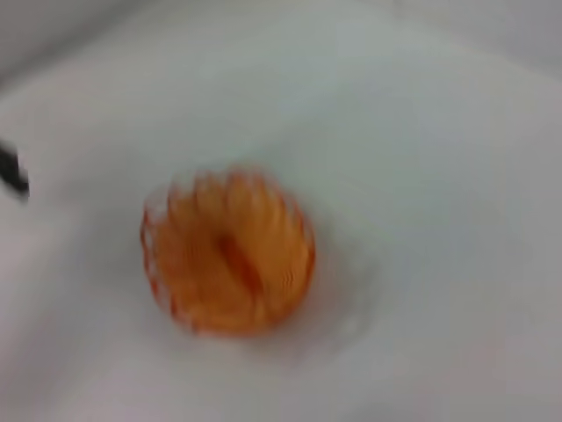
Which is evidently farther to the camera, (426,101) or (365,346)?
(426,101)

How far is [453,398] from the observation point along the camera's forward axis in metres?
0.361

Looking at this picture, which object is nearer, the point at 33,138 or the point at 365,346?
the point at 365,346

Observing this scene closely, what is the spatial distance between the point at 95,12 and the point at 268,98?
1.209 feet

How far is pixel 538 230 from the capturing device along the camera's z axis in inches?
16.38

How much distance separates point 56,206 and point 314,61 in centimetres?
33.3

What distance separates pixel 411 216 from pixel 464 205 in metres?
0.044

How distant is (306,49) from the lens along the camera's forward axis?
0.639 metres

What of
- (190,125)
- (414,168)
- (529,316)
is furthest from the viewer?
(190,125)

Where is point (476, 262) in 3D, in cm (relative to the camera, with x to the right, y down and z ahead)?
(14.8, 3.9, 41.8)

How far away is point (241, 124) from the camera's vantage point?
0.583m

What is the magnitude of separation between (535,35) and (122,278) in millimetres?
482

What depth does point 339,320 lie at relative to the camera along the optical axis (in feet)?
1.370

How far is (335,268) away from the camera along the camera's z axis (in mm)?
449

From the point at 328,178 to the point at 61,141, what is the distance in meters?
0.371

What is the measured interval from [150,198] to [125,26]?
39.2 centimetres

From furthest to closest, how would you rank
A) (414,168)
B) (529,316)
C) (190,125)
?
(190,125)
(414,168)
(529,316)

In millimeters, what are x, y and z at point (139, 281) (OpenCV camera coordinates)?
(-139, 65, 502)

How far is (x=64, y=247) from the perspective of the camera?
21.74 inches

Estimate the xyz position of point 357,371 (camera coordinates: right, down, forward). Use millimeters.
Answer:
(51, 115, 387)

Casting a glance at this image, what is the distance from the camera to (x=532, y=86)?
51.4 cm

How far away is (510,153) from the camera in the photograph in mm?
470
